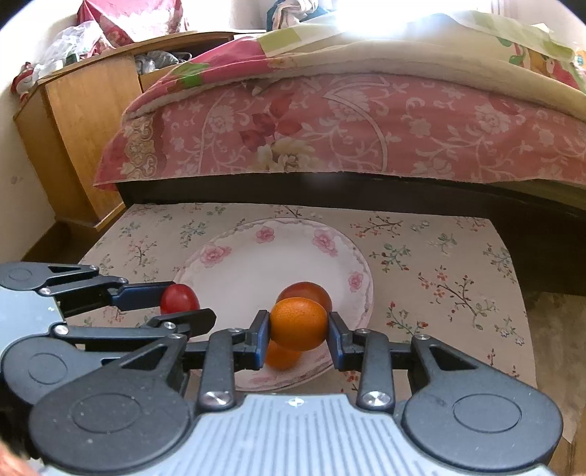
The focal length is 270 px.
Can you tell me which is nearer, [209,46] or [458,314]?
[458,314]

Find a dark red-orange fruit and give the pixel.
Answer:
(306, 291)

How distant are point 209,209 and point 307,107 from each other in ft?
0.664

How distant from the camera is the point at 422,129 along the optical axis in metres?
0.245

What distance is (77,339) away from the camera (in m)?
0.089

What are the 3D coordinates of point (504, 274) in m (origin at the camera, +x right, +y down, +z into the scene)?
(0.216, 0.021, 0.222)

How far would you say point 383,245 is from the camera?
0.923 ft

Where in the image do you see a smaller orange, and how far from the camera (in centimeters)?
[282,356], 18.4 centimeters

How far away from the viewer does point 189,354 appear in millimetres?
87

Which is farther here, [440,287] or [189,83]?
[189,83]

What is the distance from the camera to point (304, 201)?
13.50 inches

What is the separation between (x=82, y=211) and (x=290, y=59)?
84.5cm

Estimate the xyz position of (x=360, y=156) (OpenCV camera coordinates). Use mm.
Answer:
(71, -109, 282)

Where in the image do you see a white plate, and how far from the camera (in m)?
(256, 264), 0.277 m

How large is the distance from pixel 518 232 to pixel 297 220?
284 millimetres

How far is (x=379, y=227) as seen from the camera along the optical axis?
0.303m

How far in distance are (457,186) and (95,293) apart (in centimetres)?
34.9

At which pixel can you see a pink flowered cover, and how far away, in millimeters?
(330,128), 280 millimeters

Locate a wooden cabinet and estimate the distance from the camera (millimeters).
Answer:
(84, 128), 560 millimeters

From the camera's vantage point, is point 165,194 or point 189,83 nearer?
point 189,83

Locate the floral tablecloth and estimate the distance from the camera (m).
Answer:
[439,274], 0.240 m

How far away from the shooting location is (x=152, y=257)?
32.6cm

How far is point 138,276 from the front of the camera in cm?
30.1
